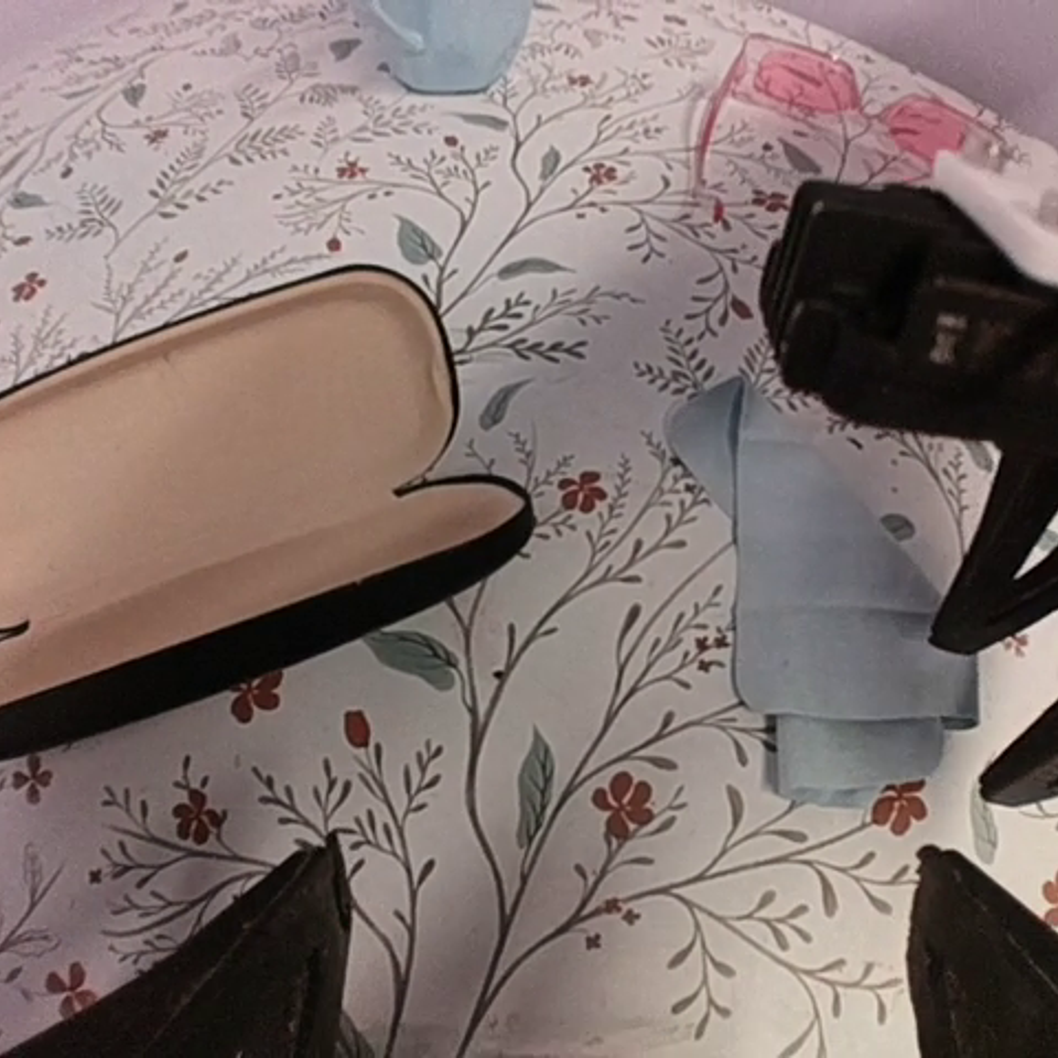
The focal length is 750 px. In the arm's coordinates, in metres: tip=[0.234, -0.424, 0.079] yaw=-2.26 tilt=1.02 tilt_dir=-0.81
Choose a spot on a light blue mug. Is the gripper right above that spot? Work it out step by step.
Light blue mug: pixel (450, 45)
Going straight down, the gripper lands at: (568, 915)
Gap right in the picture ≈ -0.072 m
Gap up in the picture ≈ 0.326 m
Picture right, in the arm's axes = (cos(yaw), sin(yaw)) = (cos(-2.26), sin(-2.26)) = (-0.636, -0.772)
Picture up, in the arm's axes = (-sin(yaw), cos(yaw)) = (0.772, -0.636)
Move = gap right · picture right + gap up · picture up = -0.072 · (-0.636, -0.772) + 0.326 · (0.772, -0.636) = (0.297, -0.152) m
Target = tip + move = (0.234, -0.424) + (0.297, -0.152) = (0.531, -0.576) m
Distance to move = √(0.297² + (-0.152)²) = 0.334 m
Lined up (within 0.02 m)? 0.334 ≥ 0.02, so no
